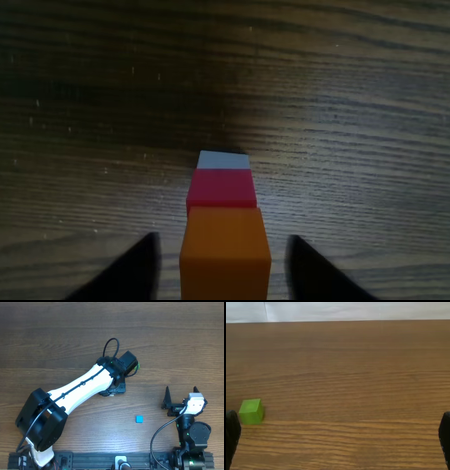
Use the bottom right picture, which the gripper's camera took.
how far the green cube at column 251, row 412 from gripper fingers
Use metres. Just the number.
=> 0.236
